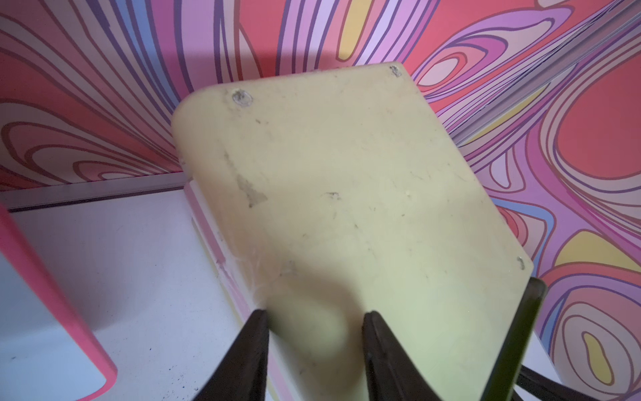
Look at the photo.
Estimate the distance between the camera and the spot at column 513, row 139.
[A] 51.7 centimeters
[B] 32.3 centimeters
[A]

Estimate the distance between the camera and the spot at column 519, row 203.
[A] 36.6 centimeters
[B] 25.6 centimeters
[C] 75.0 centimeters
[D] 52.4 centimeters
[D]

Estimate the distance between the camera and the spot at column 89, row 99.
[A] 20.0 centimeters
[B] 9.4 centimeters
[A]

Estimate the distance between the camera and the spot at column 228, row 61.
[A] 12.1 centimeters
[B] 22.0 centimeters
[C] 72.8 centimeters
[D] 40.0 centimeters
[B]

Estimate the distance between the camera and the spot at column 166, row 171.
[A] 31.4 centimeters
[B] 16.2 centimeters
[A]

